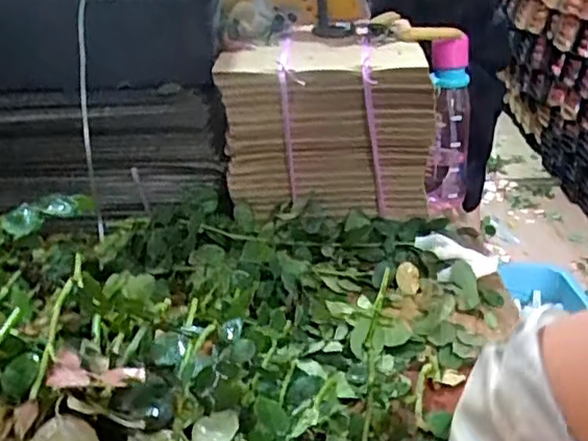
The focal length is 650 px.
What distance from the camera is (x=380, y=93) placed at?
83.7cm

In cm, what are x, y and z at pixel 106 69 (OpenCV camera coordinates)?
(-24.7, -20.0, 87.1)

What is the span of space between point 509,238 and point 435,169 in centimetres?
163.4

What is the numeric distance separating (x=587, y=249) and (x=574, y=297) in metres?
0.869

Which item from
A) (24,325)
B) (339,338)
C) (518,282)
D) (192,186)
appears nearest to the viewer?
(24,325)

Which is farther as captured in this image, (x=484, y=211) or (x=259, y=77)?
(x=484, y=211)

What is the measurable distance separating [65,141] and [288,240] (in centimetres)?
33.1

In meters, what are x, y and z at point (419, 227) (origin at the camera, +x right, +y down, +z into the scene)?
(0.186, 0.011, 0.943)

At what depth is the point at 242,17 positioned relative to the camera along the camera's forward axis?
935 millimetres

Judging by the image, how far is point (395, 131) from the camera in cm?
87.7

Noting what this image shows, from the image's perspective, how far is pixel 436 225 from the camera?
95.1 centimetres

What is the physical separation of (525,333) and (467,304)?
1.656 feet

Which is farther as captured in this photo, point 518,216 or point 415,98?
point 518,216

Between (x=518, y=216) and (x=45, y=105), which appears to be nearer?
(x=45, y=105)

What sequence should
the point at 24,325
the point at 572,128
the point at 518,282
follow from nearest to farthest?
1. the point at 24,325
2. the point at 518,282
3. the point at 572,128

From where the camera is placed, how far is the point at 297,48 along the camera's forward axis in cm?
94.0

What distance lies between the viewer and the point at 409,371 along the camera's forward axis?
743 millimetres

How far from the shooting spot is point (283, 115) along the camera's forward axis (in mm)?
869

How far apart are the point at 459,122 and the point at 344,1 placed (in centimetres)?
27.1

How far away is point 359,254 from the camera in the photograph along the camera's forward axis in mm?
906

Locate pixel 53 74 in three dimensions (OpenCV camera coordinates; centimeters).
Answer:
(-36.2, -22.1, 100.1)

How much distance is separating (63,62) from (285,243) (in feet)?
1.407

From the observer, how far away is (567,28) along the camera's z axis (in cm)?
254.1
